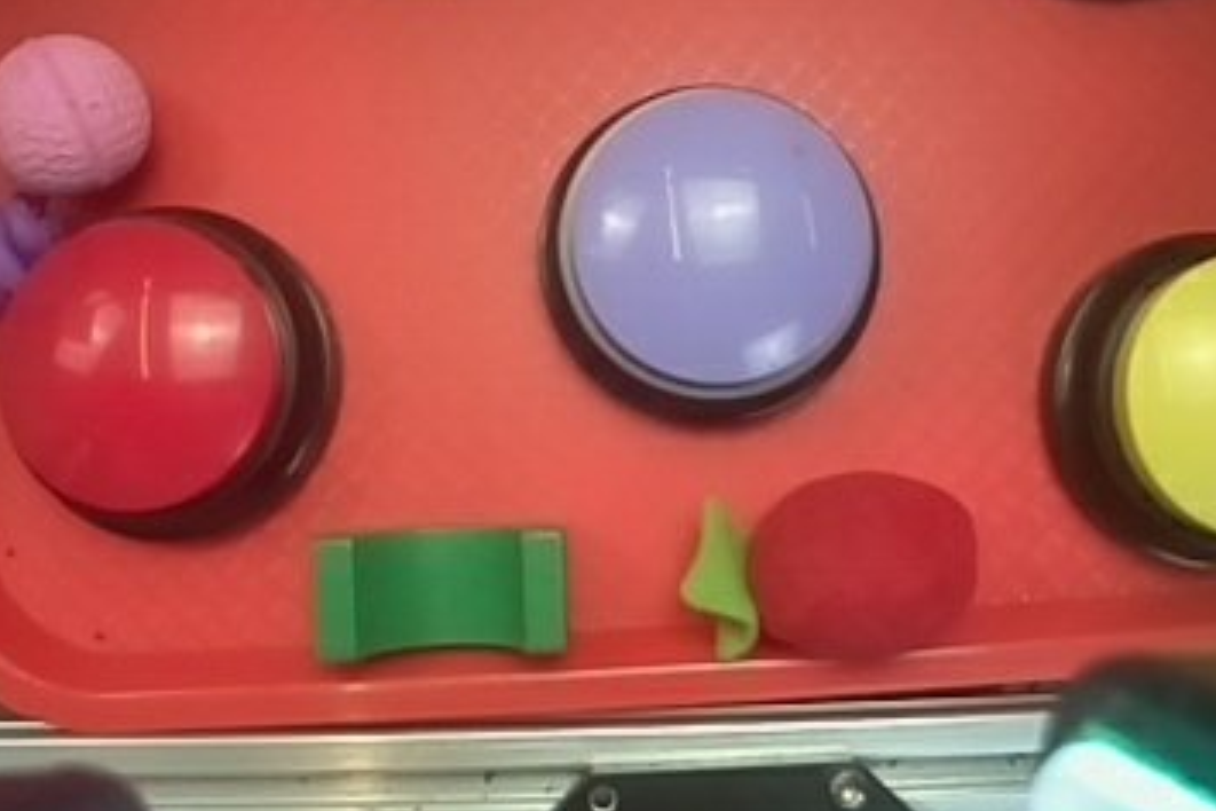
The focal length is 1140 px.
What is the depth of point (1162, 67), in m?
0.311
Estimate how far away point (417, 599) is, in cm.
28.0
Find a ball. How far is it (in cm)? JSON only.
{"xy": [63, 94], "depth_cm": 27.4}
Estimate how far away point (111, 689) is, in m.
0.285
